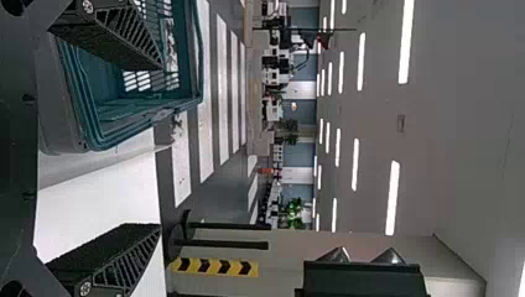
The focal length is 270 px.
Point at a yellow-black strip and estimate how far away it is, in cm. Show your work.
Position in the image: (185, 265)
Endpoints: (170, 264), (258, 269)
Apparent size = √((258 - 170)² + (269 - 264)²) = 88 px
Real size ≈ 81.4 cm
Distance = focal length × real size / apparent size = 270 × 81.4 / 88 = 249.8 cm
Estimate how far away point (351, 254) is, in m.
2.603
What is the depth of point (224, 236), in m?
3.076
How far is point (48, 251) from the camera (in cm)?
35.6
